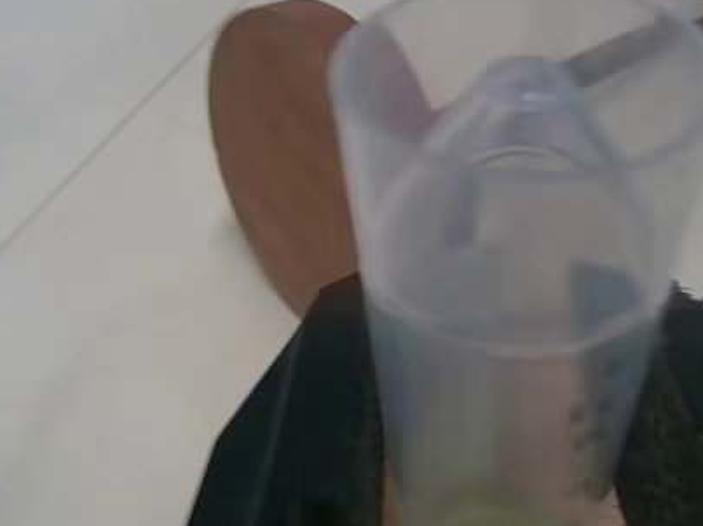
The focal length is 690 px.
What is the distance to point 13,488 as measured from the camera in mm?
180

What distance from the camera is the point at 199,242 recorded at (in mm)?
233

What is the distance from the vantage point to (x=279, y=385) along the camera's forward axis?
0.07 meters

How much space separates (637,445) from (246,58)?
127 millimetres

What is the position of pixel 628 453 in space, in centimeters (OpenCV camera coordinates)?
(3.0, 2.1, 7.2)

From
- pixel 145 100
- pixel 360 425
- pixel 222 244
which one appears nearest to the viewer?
pixel 360 425

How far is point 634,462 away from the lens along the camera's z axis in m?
0.07

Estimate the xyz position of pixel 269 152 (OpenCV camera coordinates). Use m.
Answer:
(-0.020, -0.027, 0.172)

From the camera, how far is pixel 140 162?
27.1 cm

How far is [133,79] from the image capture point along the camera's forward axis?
0.32 m

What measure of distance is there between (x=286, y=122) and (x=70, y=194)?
13.5 cm

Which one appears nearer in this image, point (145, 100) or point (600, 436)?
point (600, 436)

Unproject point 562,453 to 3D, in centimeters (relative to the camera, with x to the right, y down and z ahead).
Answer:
(2.1, 1.9, 6.8)

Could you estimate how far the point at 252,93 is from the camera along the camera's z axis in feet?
0.55

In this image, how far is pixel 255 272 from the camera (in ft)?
0.72

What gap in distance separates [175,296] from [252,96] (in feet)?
0.25

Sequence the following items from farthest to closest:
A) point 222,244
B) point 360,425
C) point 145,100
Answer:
point 145,100, point 222,244, point 360,425

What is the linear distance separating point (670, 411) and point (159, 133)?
0.25m

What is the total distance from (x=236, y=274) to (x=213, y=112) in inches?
2.12

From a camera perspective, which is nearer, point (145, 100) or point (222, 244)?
point (222, 244)

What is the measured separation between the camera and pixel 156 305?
0.710 feet
